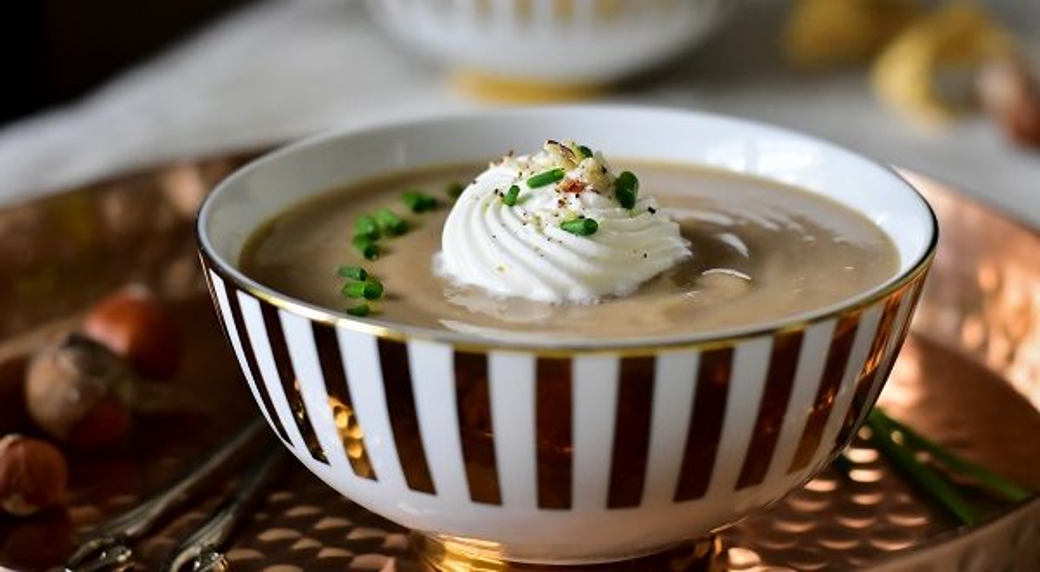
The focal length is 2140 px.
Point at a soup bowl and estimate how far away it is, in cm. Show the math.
Pixel: (562, 397)
Endpoints: (240, 356), (895, 356)
Size in the image = 895 - 240 = 655 px
True size: about 10.8 cm
Distance from the camera = focal length * true size / size in the image = 2140 * 10.8 / 655 = 35.3 cm
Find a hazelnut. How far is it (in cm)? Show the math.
Pixel: (80, 392)
Endpoints: (40, 349), (118, 439)
Size in the image = sqrt((118 - 40)^2 + (439 - 349)^2) = 119 px
True size: about 2.4 cm
Distance from the camera = focal length * true size / size in the image = 2140 * 2.4 / 119 = 43.2 cm
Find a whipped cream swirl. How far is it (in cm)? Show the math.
Pixel: (543, 240)
Endpoints: (444, 226), (689, 243)
Size in the image = sqrt((689 - 444)^2 + (243 - 226)^2) = 246 px
True size: about 4.4 cm
Distance from the camera = focal length * true size / size in the image = 2140 * 4.4 / 246 = 38.3 cm
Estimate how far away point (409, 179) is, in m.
0.446
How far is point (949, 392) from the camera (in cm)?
45.5
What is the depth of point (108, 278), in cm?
49.9
